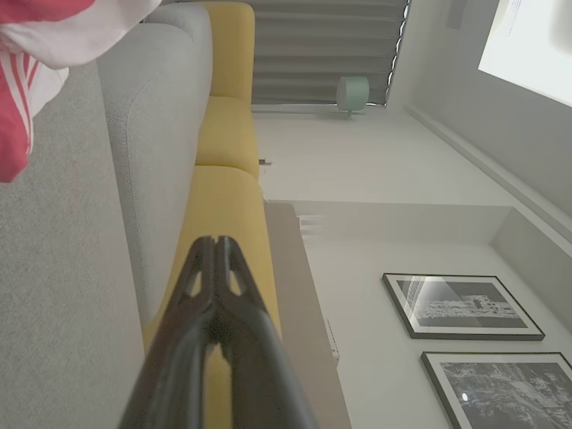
From the viewpoint of this photo, the garment at [16, 17] is 5.3 inches away.
Between the point at [342, 322] and the point at [306, 14], the greater distance from the camera belongs to the point at [306, 14].
In this photo, of the point at [49, 357] and the point at [284, 259], the more distant one is the point at [284, 259].
The point at [78, 30] sits 6.6 inches from the camera.
The depth at the point at [71, 100] is 10.5 inches.
